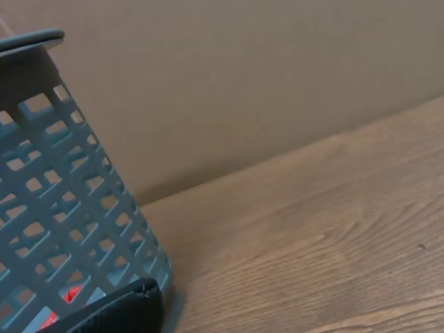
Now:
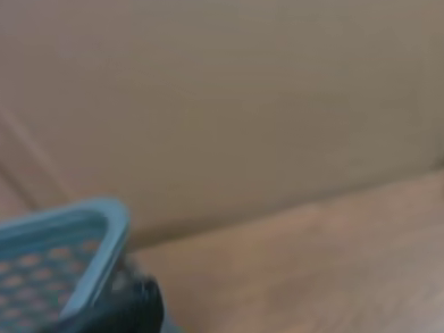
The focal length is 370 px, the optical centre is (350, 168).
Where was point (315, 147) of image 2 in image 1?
[328, 54]
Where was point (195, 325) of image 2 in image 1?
[191, 254]
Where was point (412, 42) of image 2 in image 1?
out of view
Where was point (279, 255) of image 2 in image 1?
[293, 182]
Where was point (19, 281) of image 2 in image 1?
out of view
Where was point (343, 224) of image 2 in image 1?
[368, 145]
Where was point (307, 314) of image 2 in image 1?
[316, 227]
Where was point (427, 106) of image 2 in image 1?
out of view
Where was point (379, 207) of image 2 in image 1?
[412, 123]
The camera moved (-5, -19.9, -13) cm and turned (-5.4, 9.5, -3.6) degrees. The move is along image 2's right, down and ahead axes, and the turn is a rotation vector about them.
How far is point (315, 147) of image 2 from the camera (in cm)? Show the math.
In image 1: (328, 54)
Lens distortion: small
With the camera's turn undone = (328, 54) rotated by (5.4, -9.5, 3.6) degrees = (272, 8)
Parallax in y = 8 − 147 = -139 px
Pixels from centre = 8 − 168 = -160 px
Depth = (focal length × move down − pixels from centre × move ahead) / parallax = (370 × (-19.9) − (-160) × (-13)) / (-139) = (-7363 − 2080) / (-139) = -9443 / (-139) = 67.9 cm
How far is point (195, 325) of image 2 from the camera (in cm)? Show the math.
In image 1: (191, 254)
Lens distortion: small
With the camera's turn undone = (191, 254) rotated by (5.4, -9.5, 3.6) degrees = (111, 211)
Parallax in y = 211 − 325 = -114 px
Pixels from centre = 211 − 168 = 43 px
Depth = (focal length × move down − pixels from centre × move ahead) / parallax = (370 × (-19.9) − 43 × (-13)) / (-114) = (-7363 − (-559)) / (-114) = -6804 / (-114) = 59.7 cm
